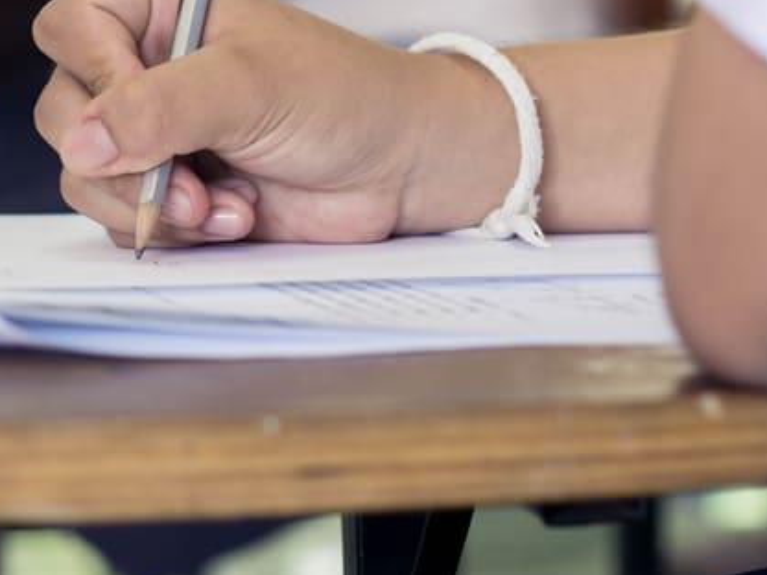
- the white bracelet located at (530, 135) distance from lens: 112.3 cm
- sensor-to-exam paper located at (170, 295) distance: 101.5 cm
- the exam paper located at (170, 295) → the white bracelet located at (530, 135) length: 16.0 cm
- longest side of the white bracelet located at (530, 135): 6.4 cm
